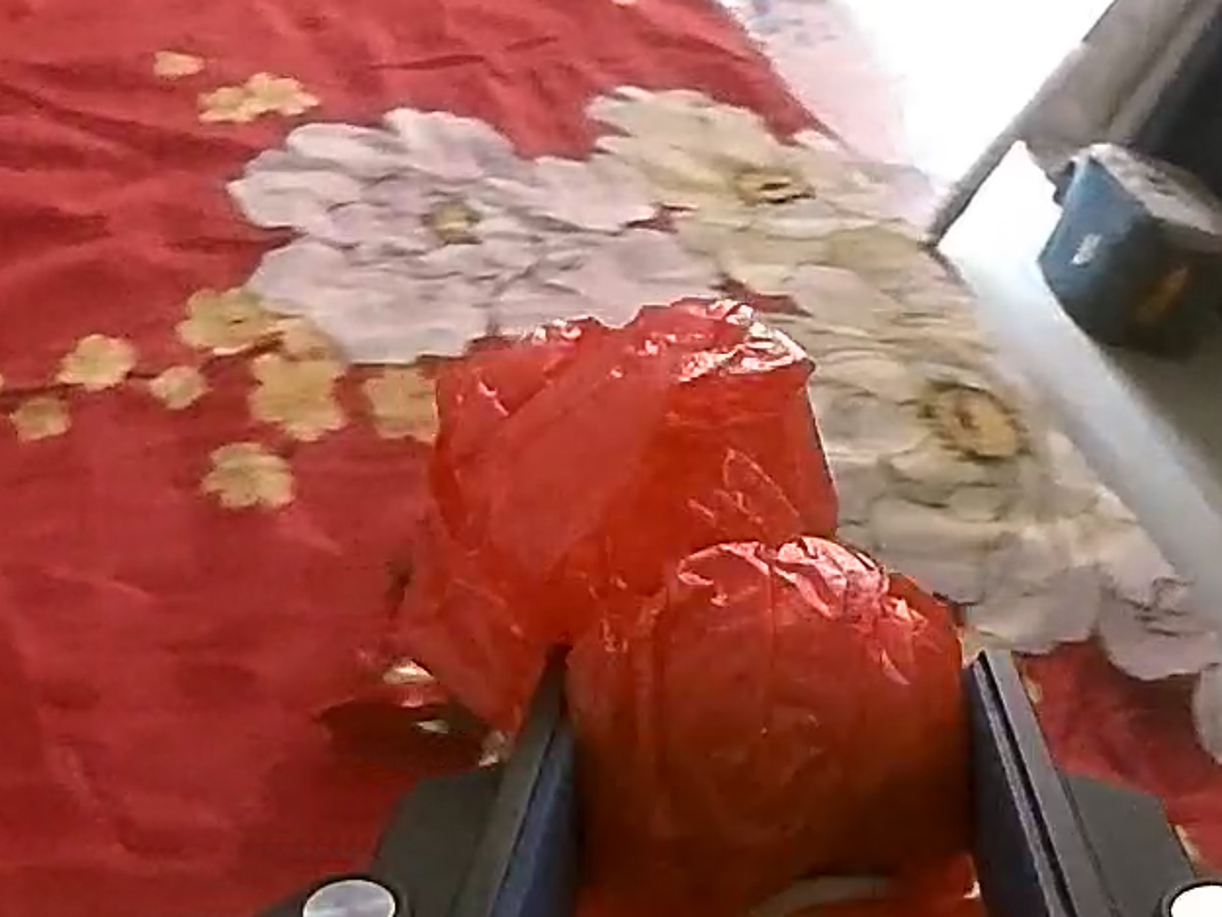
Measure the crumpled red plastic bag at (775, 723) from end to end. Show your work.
True size ≈ 3.3 cm
Edge pixels: (745, 544), (802, 878)
Size in pixels = sqrt((802 - 745)^2 + (878 - 544)^2) = 339 px
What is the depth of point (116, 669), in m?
0.218
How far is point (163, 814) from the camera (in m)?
0.201
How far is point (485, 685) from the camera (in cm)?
13.1
